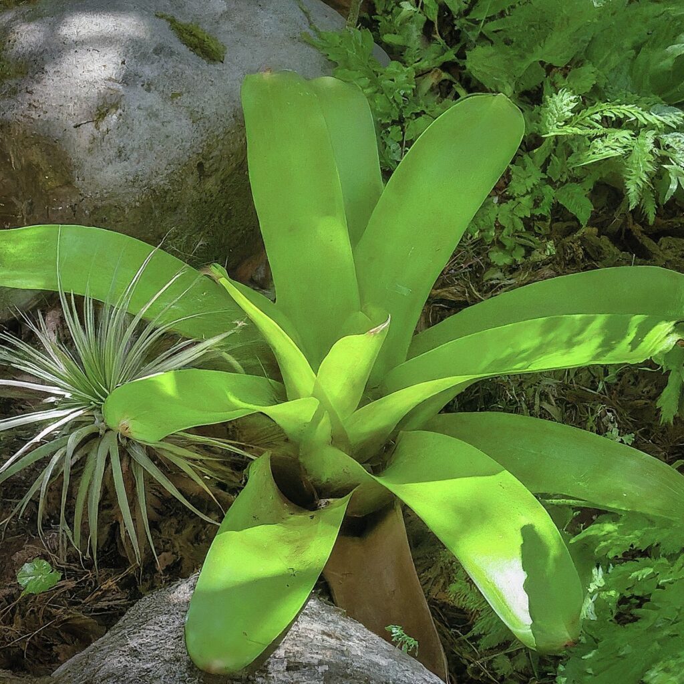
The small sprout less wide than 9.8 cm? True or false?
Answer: true
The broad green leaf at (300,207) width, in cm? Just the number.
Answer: 8.8
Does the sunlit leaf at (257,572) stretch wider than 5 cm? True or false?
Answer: true
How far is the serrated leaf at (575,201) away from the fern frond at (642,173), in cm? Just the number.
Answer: 9.1
